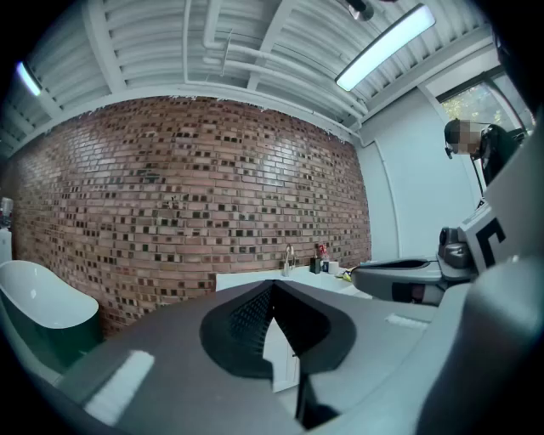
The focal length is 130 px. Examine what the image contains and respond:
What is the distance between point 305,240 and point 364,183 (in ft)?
4.656

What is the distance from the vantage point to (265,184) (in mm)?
1048

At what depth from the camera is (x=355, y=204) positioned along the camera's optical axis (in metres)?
1.478

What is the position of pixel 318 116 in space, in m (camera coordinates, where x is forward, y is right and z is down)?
(1.399, 0.624, -1.342)

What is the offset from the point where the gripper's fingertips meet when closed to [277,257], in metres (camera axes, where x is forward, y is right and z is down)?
(0.882, 0.040, 0.273)

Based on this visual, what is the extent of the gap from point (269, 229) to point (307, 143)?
1.093 meters

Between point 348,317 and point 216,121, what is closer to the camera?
point 348,317

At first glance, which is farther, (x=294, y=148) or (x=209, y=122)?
(x=294, y=148)

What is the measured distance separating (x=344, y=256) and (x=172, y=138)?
2018mm

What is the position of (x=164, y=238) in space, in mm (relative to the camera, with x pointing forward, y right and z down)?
(718, -728, 145)

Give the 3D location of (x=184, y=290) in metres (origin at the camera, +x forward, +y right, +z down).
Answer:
(0.710, -0.603, 0.512)

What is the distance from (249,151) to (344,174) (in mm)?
1227

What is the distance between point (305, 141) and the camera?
1.324 m

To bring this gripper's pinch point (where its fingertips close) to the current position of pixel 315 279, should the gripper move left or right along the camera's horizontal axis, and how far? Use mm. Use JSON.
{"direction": "right", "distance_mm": 326}

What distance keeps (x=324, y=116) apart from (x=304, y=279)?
6.190 feet

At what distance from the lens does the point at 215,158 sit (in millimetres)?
928

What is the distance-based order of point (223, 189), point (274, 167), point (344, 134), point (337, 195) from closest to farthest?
point (223, 189)
point (274, 167)
point (337, 195)
point (344, 134)

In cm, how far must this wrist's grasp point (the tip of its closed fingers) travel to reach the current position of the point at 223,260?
85.1

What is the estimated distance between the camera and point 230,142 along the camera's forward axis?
39.14 inches

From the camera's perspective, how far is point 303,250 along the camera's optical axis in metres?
1.089

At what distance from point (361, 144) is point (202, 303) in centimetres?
248.4

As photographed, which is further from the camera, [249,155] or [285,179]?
[285,179]

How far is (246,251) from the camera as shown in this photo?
912 millimetres

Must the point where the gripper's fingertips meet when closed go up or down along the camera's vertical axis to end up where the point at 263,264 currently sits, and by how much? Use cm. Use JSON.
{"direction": "down", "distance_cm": 31.2}

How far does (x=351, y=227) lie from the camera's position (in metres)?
1.376

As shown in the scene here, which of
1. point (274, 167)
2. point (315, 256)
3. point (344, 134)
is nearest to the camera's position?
point (315, 256)

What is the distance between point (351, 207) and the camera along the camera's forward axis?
1428mm
